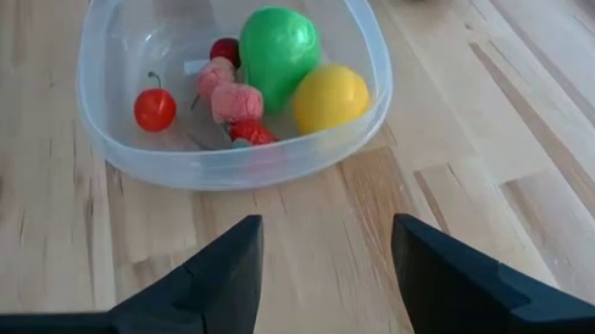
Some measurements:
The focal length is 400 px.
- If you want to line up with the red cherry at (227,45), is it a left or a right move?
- Left.
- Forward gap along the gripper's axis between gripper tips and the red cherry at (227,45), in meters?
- 0.162 meters.
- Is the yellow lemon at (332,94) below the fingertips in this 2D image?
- No.
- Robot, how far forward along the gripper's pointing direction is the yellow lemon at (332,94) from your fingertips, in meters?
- 0.121 meters.
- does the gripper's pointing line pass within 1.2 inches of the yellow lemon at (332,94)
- Yes.
